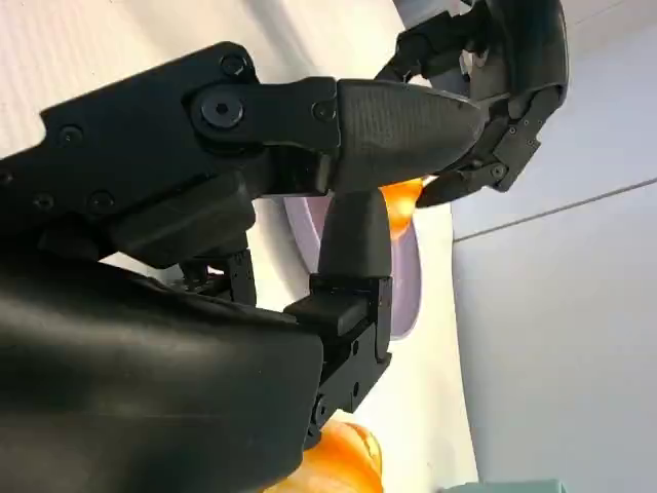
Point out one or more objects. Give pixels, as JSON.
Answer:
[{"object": "bread", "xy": [402, 194]}]

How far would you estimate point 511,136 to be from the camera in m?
0.22

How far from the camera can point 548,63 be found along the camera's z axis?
0.643ft

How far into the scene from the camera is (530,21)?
0.19m

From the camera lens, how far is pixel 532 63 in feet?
0.65
